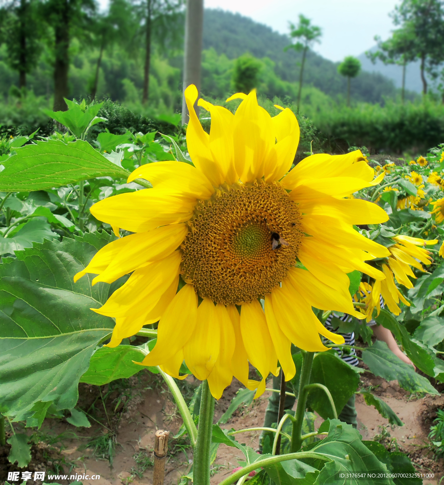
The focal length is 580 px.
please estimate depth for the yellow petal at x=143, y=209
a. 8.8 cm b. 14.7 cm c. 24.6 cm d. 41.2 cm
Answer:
d.
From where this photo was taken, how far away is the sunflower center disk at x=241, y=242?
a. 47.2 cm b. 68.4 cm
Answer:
a.
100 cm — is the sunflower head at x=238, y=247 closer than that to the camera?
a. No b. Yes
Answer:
b.
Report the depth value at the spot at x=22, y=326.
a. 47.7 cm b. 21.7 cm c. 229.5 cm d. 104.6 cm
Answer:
a.
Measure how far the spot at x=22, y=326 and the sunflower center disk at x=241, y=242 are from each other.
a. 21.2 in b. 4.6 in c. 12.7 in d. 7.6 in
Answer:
d.
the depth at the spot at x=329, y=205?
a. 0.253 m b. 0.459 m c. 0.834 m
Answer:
b.
